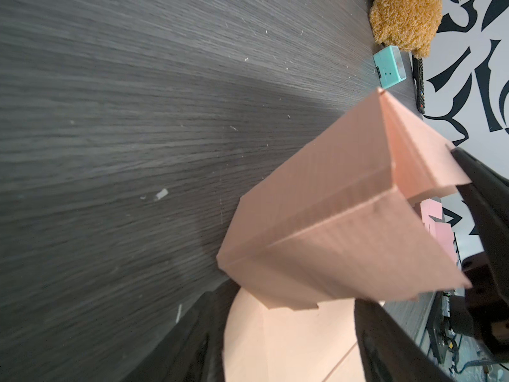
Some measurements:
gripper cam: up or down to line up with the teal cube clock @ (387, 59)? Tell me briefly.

I'd say up.

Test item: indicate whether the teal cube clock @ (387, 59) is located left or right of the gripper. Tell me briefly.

Looks like right.

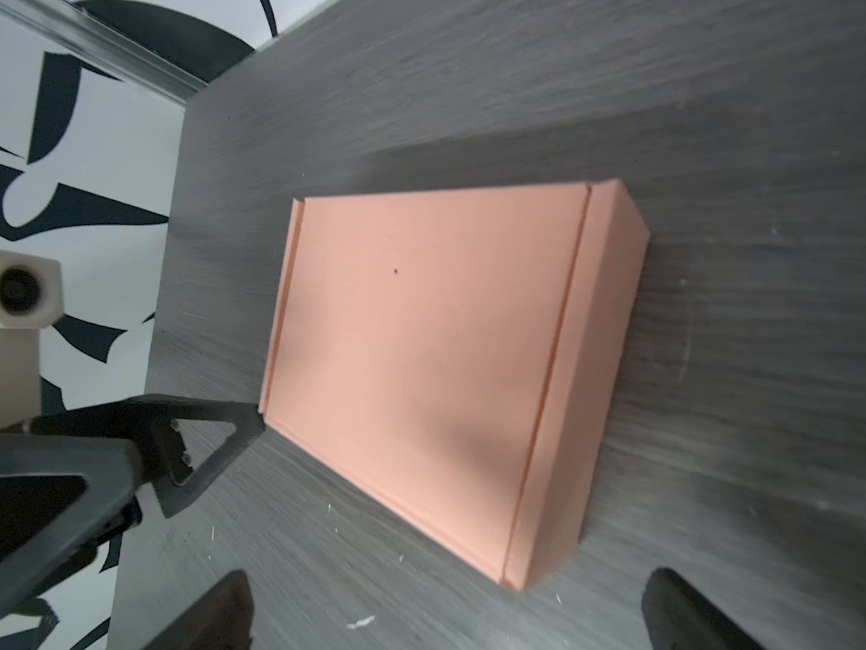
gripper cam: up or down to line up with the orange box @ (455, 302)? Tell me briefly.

I'd say up.

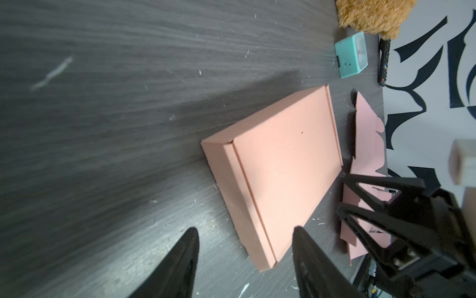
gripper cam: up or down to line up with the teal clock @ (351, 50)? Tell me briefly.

I'd say up.

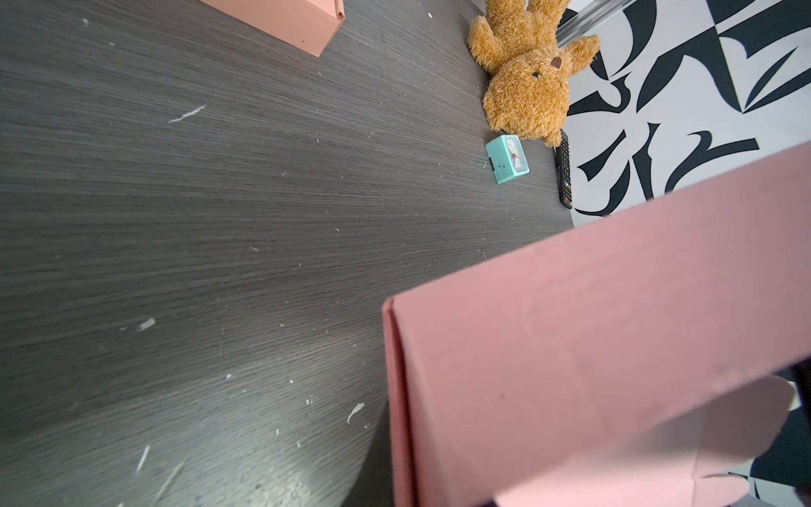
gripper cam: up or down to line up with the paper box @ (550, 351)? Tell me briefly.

I'd say up.

